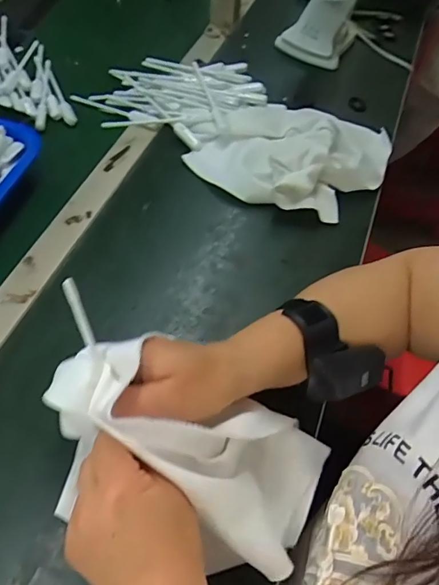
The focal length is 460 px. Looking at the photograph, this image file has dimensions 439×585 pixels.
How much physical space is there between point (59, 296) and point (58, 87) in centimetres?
36.7

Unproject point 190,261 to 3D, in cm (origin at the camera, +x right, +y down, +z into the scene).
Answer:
(-3.1, -3.4, 49.4)

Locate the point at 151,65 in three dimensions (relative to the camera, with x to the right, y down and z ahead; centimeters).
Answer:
(-9.6, -31.9, 64.6)

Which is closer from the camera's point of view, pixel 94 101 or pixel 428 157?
pixel 94 101

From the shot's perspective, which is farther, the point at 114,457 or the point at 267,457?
the point at 267,457

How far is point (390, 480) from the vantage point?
1.002 feet

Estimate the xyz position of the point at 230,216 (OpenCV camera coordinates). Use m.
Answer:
(0.012, -0.089, 0.538)

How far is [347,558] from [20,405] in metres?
0.279

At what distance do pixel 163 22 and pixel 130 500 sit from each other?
893mm

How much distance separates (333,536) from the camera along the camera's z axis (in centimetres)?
31.4

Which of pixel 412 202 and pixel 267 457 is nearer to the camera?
pixel 267 457

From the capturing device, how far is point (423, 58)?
2.897 ft

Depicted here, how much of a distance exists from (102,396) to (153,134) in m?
0.402

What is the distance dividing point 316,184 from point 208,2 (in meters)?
0.445

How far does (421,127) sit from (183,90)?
793 millimetres

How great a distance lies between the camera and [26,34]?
29.23 inches

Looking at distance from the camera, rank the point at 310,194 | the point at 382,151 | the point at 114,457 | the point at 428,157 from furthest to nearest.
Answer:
the point at 428,157, the point at 382,151, the point at 310,194, the point at 114,457

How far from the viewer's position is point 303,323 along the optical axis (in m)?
0.362

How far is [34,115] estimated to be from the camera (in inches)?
24.13

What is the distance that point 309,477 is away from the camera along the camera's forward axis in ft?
1.239

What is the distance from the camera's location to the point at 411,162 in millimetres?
1344

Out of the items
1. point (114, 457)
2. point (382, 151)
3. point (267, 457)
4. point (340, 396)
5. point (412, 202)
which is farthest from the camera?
point (412, 202)

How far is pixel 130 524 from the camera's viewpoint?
25.9cm
